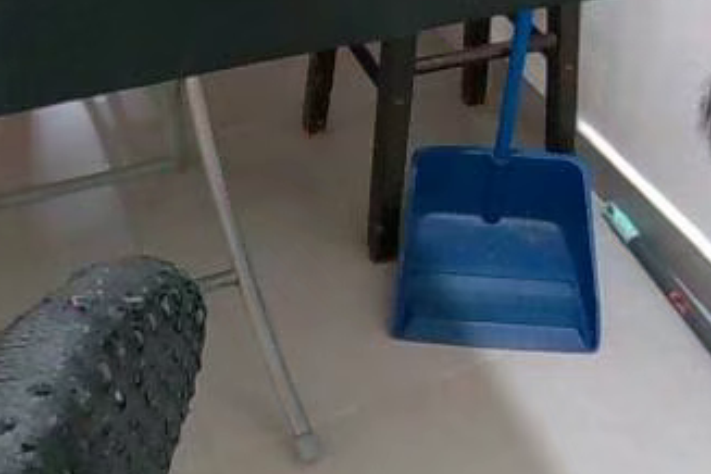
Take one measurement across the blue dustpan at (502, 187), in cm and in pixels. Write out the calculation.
Physical size ~ 34.6 cm
Edges: (495, 347), (509, 61)
Size in the image = sqrt((509 - 495)**2 + (347 - 61)**2) = 286 px
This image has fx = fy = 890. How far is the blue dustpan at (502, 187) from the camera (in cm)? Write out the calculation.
Distance from the camera = focal length * physical size / size in the image = 890 * 34.6 / 286 = 107.7 cm
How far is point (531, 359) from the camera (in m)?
1.072
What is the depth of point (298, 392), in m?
1.022
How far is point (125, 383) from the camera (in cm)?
7.8
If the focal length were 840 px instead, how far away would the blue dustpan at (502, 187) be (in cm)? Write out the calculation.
Distance from the camera = focal length * physical size / size in the image = 840 * 34.6 / 286 = 101.6 cm
